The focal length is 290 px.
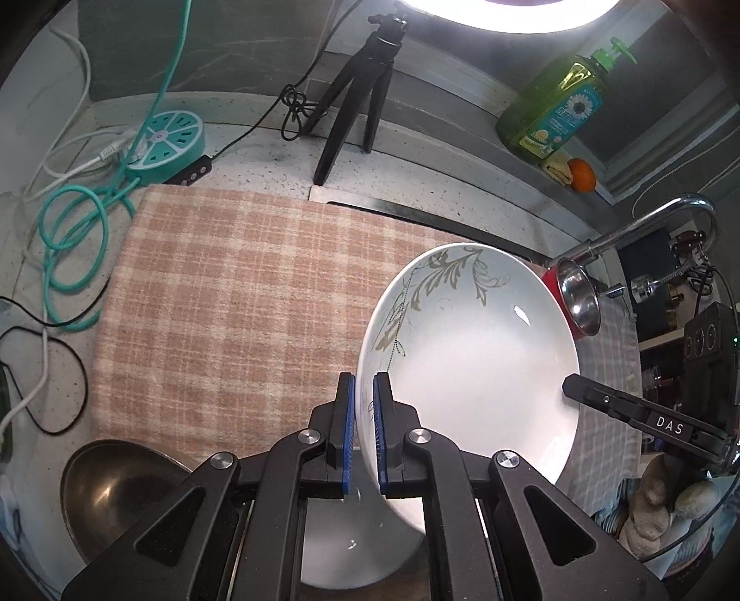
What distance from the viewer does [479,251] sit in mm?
168

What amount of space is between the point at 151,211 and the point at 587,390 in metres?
0.39

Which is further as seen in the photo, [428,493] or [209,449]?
[209,449]

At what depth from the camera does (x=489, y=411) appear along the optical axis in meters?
0.17

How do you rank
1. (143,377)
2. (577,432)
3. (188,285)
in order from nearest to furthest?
(143,377), (188,285), (577,432)

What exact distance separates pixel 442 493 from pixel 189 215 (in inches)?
10.76

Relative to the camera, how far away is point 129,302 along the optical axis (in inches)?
6.84

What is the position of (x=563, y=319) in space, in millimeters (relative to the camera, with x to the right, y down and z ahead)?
(152, 10, 179)

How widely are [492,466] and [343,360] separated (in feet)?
0.55

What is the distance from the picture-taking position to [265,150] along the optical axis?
0.30 meters

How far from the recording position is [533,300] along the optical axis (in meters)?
0.18

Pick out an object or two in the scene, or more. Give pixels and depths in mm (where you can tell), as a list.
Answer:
- dark metal bowl [116,495]
- teal power hub [171,139]: 234 mm
- soap bottle [560,107]: 245 mm
- tripod [361,93]: 219 mm
- white bowl [352,555]
- orange [582,174]: 382 mm

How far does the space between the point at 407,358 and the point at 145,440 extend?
0.21 metres

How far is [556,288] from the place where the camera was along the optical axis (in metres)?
0.28

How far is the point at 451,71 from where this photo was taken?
325 mm

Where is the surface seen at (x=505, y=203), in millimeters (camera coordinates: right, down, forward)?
(251, -185, 440)

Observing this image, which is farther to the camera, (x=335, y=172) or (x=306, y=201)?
(x=335, y=172)

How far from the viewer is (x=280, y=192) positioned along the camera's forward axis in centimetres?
29.3
